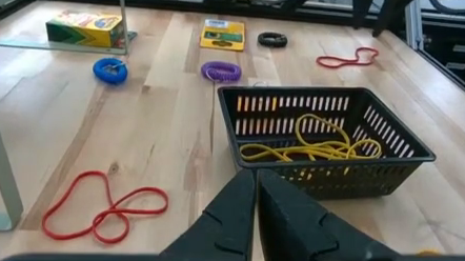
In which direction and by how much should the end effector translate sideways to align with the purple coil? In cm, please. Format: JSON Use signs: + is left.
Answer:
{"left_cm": 2}
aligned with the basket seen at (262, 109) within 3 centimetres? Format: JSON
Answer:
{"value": false}
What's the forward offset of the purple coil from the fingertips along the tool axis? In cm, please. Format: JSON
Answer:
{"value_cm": 36}
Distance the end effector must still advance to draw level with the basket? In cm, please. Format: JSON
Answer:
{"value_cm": 22}
